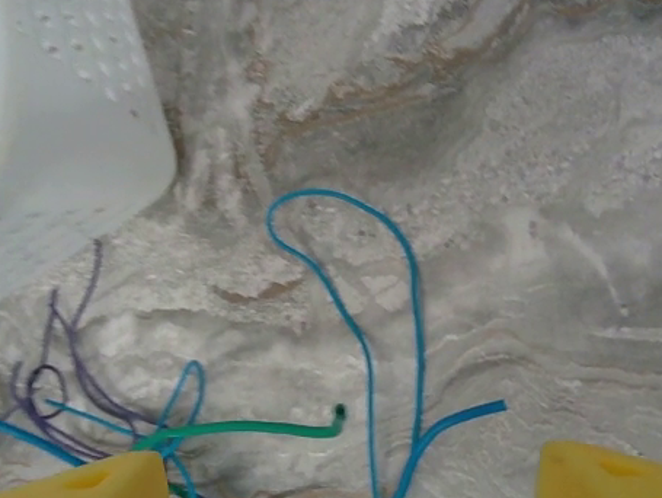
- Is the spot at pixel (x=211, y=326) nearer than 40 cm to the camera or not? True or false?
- True.
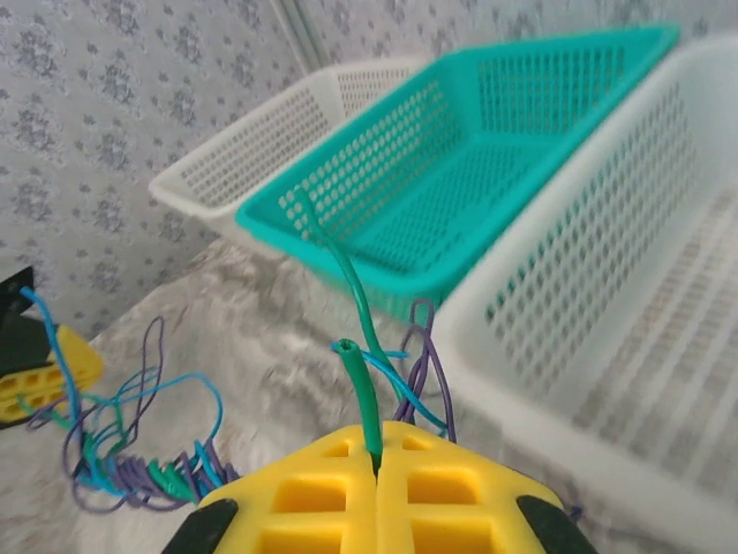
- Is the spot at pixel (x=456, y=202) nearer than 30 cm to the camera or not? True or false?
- False.
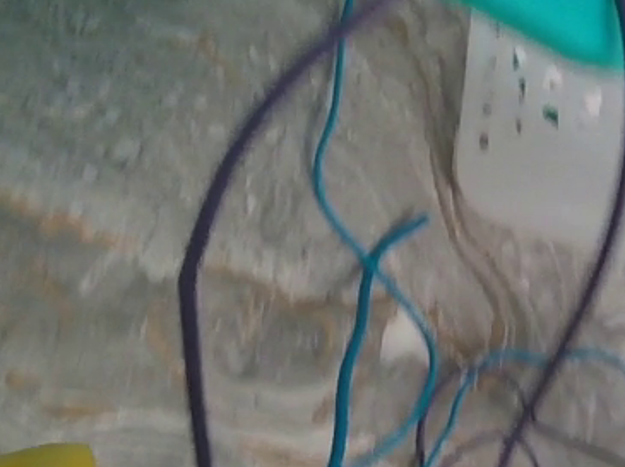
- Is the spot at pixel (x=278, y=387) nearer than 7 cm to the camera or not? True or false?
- False.
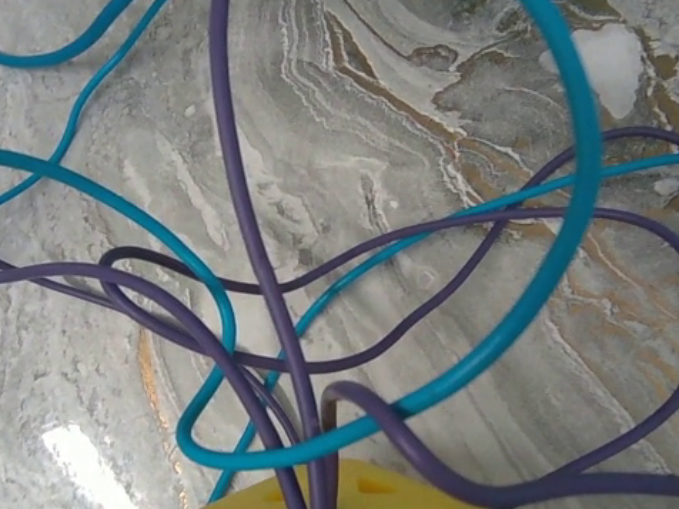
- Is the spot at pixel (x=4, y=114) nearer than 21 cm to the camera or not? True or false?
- True.
